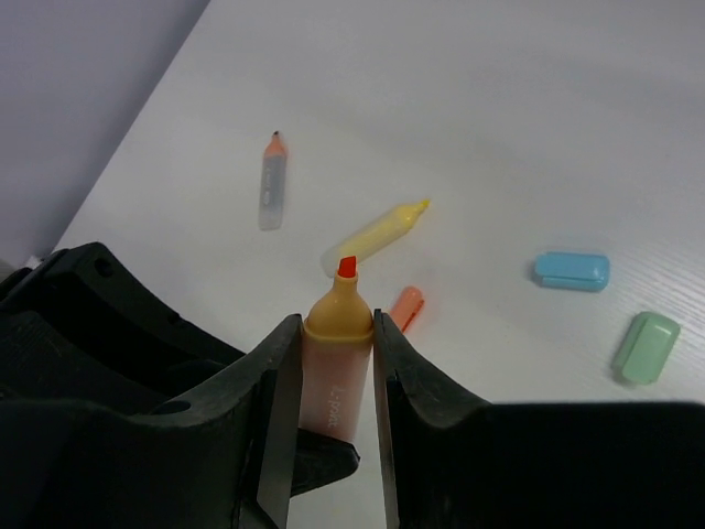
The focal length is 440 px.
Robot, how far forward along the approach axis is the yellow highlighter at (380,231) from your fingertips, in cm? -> Approximately 17.0 centimeters.
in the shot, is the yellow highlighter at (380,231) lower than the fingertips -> No.
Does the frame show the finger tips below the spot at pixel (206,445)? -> No.
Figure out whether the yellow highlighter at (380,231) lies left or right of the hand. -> right
